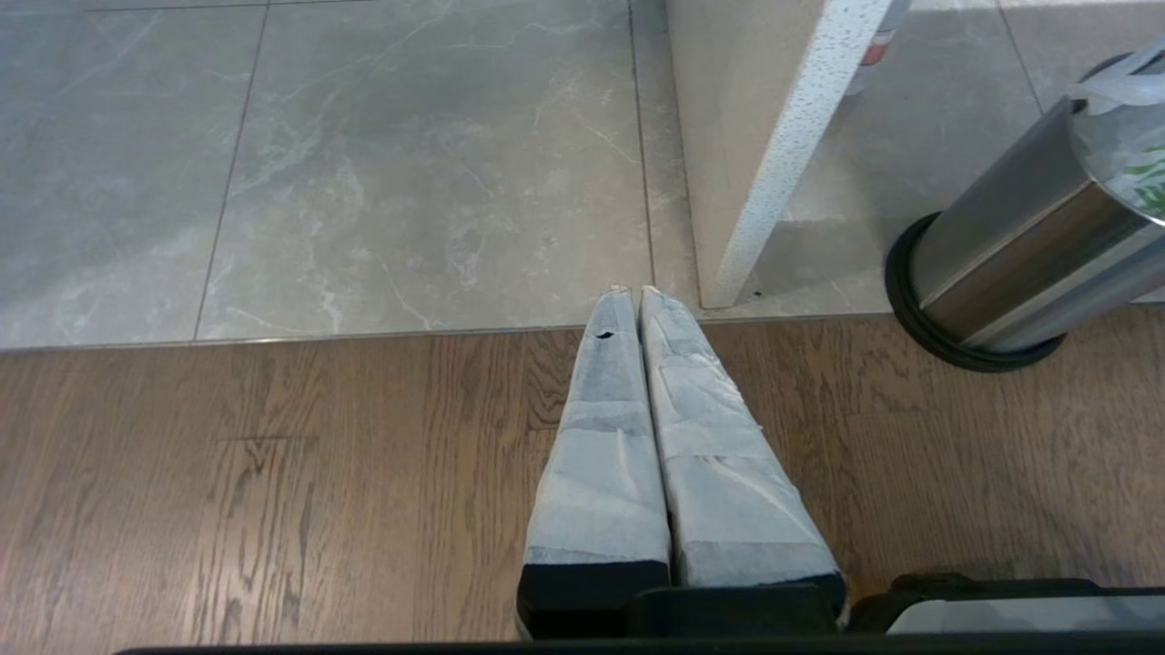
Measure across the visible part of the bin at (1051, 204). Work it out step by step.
Physical span ≈ 19.1 cm
Endpoints: (1006, 152), (1133, 299)
Span in the image = sqrt((1133 - 1006)^2 + (299 - 152)^2) = 194 px
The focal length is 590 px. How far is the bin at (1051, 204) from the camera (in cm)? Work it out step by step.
Distance from the camera = focal length * physical span / span in the image = 590 * 19.1 / 194 = 58.1 cm
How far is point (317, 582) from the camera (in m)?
0.698
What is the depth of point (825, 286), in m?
0.818
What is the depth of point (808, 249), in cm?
83.8
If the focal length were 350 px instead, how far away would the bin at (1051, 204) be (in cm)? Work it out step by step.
Distance from the camera = focal length * physical span / span in the image = 350 * 19.1 / 194 = 34.5 cm
